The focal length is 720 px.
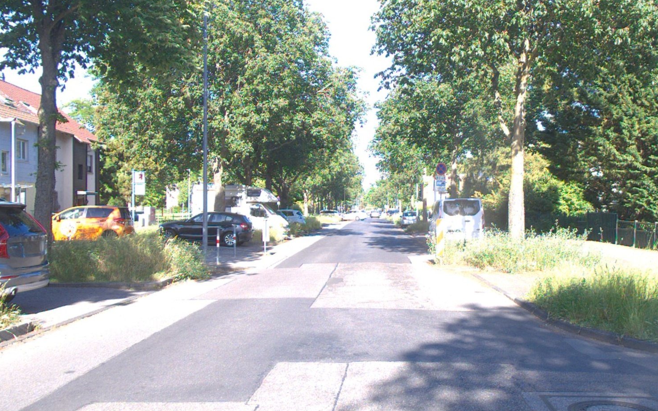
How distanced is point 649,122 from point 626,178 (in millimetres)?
3005

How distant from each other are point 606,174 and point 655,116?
3499 mm

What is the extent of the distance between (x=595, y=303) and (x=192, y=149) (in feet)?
105

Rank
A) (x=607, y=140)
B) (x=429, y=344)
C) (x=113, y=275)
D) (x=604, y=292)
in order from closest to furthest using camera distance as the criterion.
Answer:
(x=429, y=344)
(x=604, y=292)
(x=113, y=275)
(x=607, y=140)

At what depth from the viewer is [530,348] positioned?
8186 millimetres

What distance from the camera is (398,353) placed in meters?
7.74

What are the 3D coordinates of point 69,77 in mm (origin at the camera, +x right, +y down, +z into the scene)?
(-6966, -3290, 19823)

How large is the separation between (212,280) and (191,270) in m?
0.66

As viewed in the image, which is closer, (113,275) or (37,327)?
(37,327)

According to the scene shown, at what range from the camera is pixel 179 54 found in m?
15.7

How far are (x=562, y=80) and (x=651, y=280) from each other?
18.3 meters

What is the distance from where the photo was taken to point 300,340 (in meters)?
8.58

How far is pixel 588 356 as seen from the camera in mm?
7592

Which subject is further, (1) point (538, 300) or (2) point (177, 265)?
(2) point (177, 265)

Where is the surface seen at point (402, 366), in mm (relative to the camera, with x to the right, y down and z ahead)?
(723, 1518, 7060)

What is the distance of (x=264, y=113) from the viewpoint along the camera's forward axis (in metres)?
34.2

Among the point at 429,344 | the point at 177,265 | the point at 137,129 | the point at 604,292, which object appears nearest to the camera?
the point at 429,344

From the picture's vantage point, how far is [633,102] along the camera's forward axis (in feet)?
85.1

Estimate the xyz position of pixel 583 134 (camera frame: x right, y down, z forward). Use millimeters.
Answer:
(9592, -2577, 26630)

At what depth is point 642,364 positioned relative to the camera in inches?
285

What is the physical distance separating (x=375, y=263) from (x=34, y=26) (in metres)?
10.7

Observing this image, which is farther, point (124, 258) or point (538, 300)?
point (124, 258)

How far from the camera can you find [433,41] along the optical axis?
16301 mm
